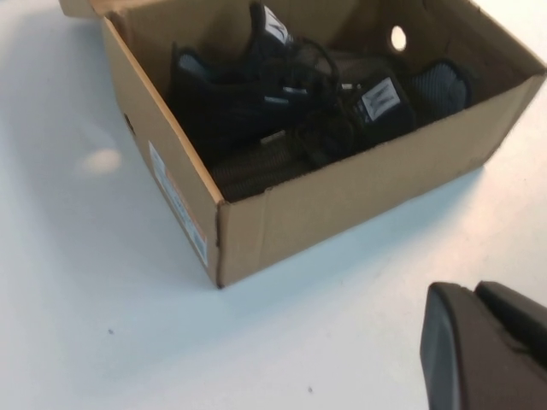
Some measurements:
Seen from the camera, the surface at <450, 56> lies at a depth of 524 mm.
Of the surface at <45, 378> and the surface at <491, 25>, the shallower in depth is the surface at <45, 378>.
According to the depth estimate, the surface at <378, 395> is 400 mm from the camera.
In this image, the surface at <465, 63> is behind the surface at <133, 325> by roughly 102 mm.
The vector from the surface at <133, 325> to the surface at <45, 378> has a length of 71 mm.
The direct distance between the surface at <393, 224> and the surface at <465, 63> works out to 176 mm.
